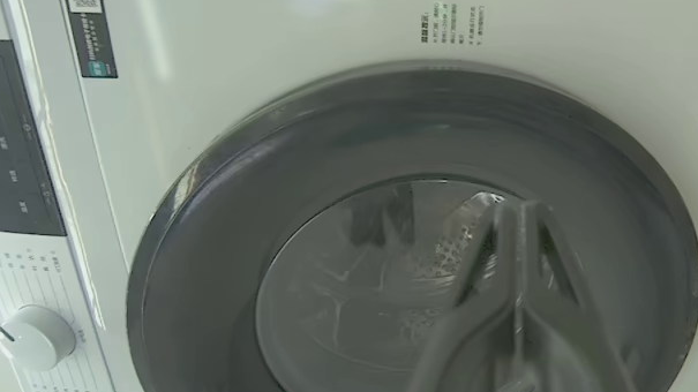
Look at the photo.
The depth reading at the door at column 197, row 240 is 45cm.
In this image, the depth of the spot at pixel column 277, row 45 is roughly 42cm.
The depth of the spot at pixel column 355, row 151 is 42cm.
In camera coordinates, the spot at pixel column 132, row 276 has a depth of 47cm.
